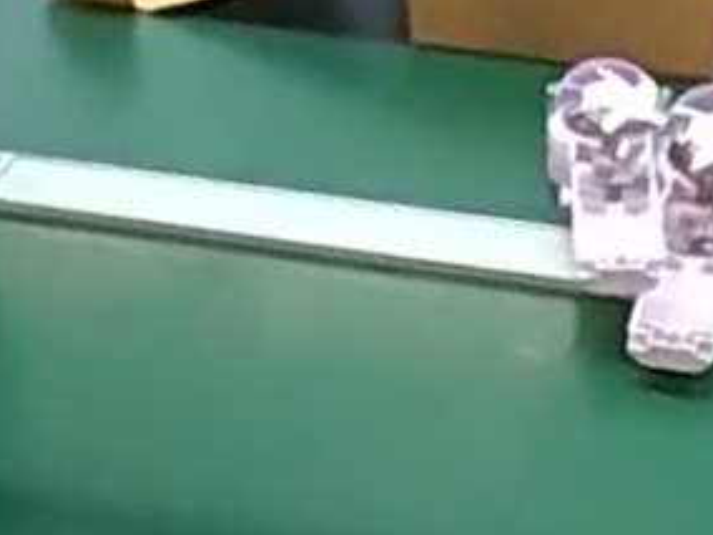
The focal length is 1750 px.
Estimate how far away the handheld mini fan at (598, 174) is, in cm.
89.8
